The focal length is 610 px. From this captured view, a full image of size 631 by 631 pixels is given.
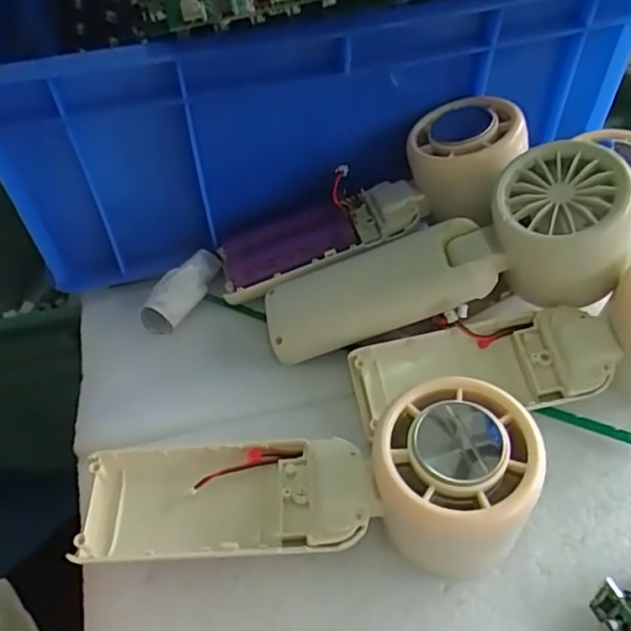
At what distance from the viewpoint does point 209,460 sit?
235 mm

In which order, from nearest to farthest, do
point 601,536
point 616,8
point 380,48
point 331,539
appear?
1. point 331,539
2. point 601,536
3. point 380,48
4. point 616,8

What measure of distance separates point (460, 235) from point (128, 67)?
157 millimetres

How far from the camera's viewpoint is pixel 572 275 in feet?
0.829

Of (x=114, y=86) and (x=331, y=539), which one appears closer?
(x=331, y=539)

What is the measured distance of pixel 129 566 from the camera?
0.764 feet

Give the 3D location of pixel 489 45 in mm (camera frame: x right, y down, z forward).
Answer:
(79, -124, 279)

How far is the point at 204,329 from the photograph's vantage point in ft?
1.030

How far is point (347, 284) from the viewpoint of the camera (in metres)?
0.286

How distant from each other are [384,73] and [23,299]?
0.971 m

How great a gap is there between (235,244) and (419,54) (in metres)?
0.127

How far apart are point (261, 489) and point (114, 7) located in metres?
0.319

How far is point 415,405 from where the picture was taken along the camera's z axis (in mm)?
214

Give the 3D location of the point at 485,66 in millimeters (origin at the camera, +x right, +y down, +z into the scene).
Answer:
(82, -120, 293)

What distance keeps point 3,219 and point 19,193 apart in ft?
3.127

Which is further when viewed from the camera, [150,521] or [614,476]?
[614,476]

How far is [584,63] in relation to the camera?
0.325 metres

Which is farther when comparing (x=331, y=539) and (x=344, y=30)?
(x=344, y=30)

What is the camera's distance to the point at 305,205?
1.045 ft

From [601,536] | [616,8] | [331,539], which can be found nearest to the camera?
[331,539]

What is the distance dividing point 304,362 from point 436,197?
10.3cm

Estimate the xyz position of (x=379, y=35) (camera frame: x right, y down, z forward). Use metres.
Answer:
(0.027, -0.117, 0.255)

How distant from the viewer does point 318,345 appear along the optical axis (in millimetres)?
280
